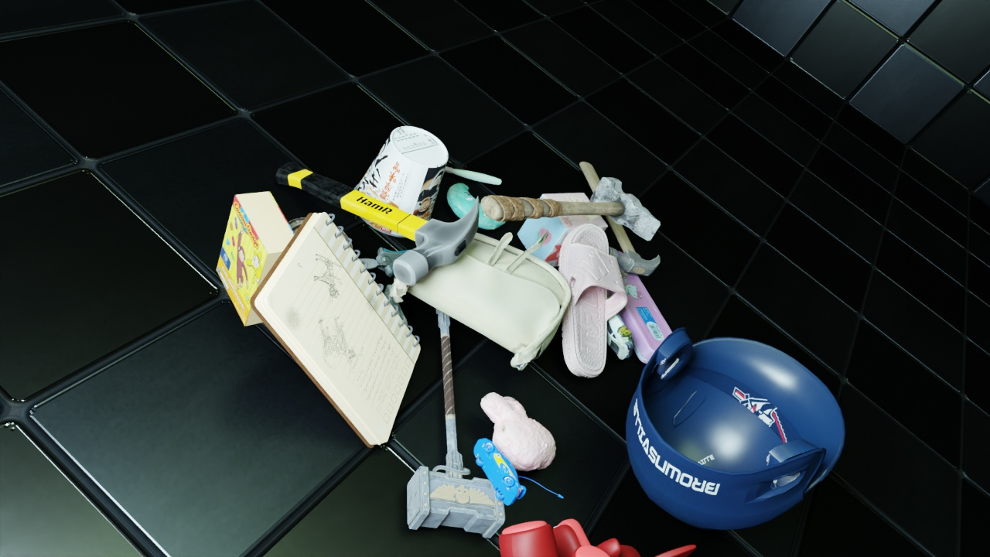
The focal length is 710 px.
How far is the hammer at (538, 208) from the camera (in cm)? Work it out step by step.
Edge pixels: (480, 200), (660, 224)
True span across the view: about 26.1 cm
Apparent span = sqrt((660 - 480)^2 + (224 - 200)^2) = 182 px
Depth = focal length * true span / apparent span = 710 * 26.1 / 182 = 101.8 cm
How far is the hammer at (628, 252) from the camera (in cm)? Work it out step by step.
Edge pixels: (579, 164), (655, 268)
True span across the view: about 23.0 cm
Apparent span = sqrt((655 - 579)^2 + (268 - 164)^2) = 129 px
Depth = focal length * true span / apparent span = 710 * 23.0 / 129 = 126.6 cm
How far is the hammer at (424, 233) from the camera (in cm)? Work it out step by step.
Edge pixels: (276, 181), (478, 225)
True span across the view: about 27.4 cm
Apparent span = sqrt((478 - 276)^2 + (225 - 181)^2) = 207 px
Depth = focal length * true span / apparent span = 710 * 27.4 / 207 = 94.0 cm
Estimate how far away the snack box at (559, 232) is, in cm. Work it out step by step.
Edge pixels: (523, 246), (589, 199)
True span across the view: about 12.9 cm
Apparent span = sqrt((589 - 523)^2 + (246 - 199)^2) = 81 px
Depth = focal length * true span / apparent span = 710 * 12.9 / 81 = 113.1 cm
